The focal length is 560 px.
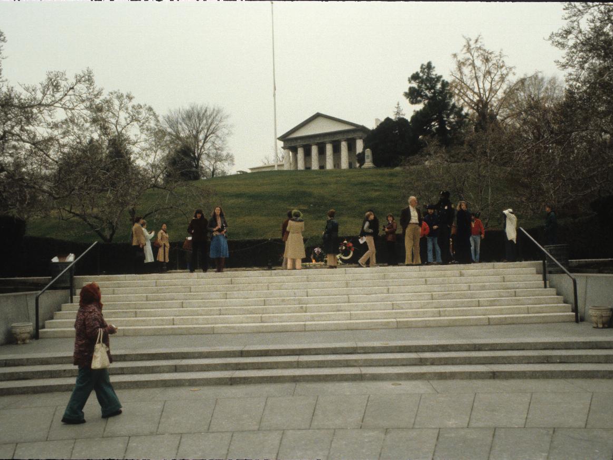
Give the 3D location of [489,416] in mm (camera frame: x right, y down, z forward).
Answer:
(2030, 2065, 6238)

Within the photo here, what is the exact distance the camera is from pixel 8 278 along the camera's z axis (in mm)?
17545

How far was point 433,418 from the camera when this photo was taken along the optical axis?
626 cm

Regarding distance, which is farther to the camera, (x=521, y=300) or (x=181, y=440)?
(x=521, y=300)

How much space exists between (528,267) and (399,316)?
13.8ft

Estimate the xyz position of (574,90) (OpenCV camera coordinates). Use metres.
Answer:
(8.18, -4.26, 17.14)

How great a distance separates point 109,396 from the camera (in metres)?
6.65

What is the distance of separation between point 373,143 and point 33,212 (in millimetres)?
51223

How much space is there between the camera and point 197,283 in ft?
45.9

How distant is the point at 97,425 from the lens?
21.2ft

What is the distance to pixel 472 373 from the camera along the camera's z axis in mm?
7782

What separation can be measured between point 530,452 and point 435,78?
202ft

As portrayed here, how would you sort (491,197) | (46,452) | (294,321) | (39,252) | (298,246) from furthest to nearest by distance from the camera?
(491,197), (39,252), (298,246), (294,321), (46,452)

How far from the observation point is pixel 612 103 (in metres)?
15.6

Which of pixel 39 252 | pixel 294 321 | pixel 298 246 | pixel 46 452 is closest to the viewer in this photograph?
pixel 46 452

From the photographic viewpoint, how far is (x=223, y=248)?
50.8 ft

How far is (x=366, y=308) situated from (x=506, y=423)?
613cm

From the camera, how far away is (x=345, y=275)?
1386 cm

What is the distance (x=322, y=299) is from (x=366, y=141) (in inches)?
2155

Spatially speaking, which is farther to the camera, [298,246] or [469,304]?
[298,246]

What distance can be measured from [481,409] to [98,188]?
1477cm

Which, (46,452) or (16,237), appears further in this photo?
(16,237)

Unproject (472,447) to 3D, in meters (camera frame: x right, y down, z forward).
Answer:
(1.62, 2.13, 5.50)
